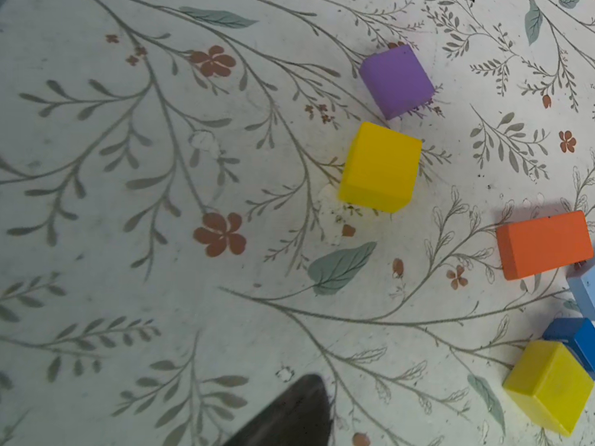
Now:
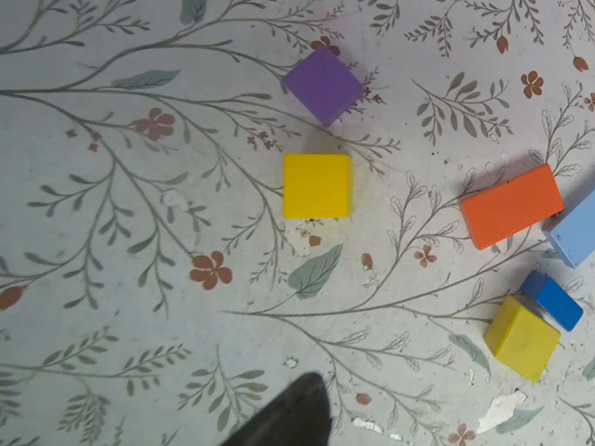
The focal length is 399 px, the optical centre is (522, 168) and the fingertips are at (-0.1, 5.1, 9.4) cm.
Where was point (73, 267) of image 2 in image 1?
[44, 184]
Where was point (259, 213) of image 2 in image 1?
[297, 184]
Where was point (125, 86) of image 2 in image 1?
[193, 15]
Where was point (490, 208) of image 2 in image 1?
[528, 239]
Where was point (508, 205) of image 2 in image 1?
[544, 241]
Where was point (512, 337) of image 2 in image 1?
[550, 377]
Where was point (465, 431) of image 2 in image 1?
out of view
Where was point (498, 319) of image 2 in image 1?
[521, 364]
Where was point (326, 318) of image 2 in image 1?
[341, 325]
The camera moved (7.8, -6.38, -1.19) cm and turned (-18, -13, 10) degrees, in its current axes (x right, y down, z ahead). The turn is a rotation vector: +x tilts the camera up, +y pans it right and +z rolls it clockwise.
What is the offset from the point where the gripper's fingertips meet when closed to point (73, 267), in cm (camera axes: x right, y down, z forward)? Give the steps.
Same point in image 1: (44, 184)
Lens distortion: small
Without the rotation = (44, 184) rotated by (18, 13, -10) degrees = (215, 127)
Disparity in x = 215 - 73 = 142 px
Pixels from centre = 215 - 522 = -307 px
Depth = (focal length × move right - pixels from centre × move ahead) / disparity = (399 × 7.8 - (-307) × (-1.19)) / 142 = (3112.2 - 365.33) / 142 = 2746.87 / 142 = 19.3 cm
Right of the camera ≈ -21.8 cm
Down from the camera ≈ 4.5 cm
From the fingertips = (right, down, depth) - fingertips = (-21.8, 4.5, 19.3) - (-0.1, 5.1, 9.4) = (-21.7, -0.6, 9.9) cm
Between the fingers? no
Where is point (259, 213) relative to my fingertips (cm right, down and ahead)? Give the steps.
Same point in image 1: (297, 184)
Lens distortion: small
Without the rotation = (297, 184) rotated by (18, 13, -10) degrees = (396, 90)
Disparity in x = 396 - 259 = 137 px
Pixels from centre = 396 - 522 = -126 px
Depth = (focal length × move right - pixels from centre × move ahead) / disparity = (399 × 7.8 - (-126) × (-1.19)) / 137 = (3112.2 - 149.94) / 137 = 2962.26 / 137 = 21.6 cm
Right of the camera = (x - centre x) × depth / focal length = (259 - 522) × 21.6 / 399 = -14.2 cm
Down from the camera = (y - centre y) × depth / focal length = (213 - 168) × 21.6 / 399 = 2.4 cm
From the fingertips = (right, down, depth) - fingertips = (-14.2, 2.4, 21.6) - (-0.1, 5.1, 9.4) = (-14.1, -2.7, 12.2) cm
Between the fingers? no
